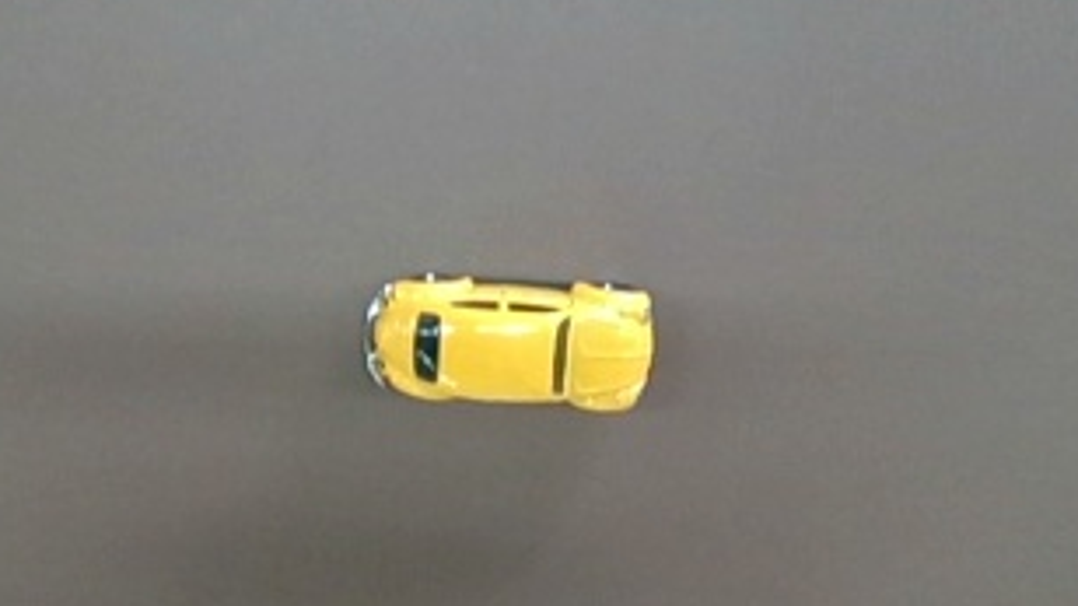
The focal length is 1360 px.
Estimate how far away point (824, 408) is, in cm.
54.0
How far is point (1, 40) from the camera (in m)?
0.513
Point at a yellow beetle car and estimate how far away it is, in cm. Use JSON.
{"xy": [446, 338], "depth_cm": 50.3}
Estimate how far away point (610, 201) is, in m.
0.523
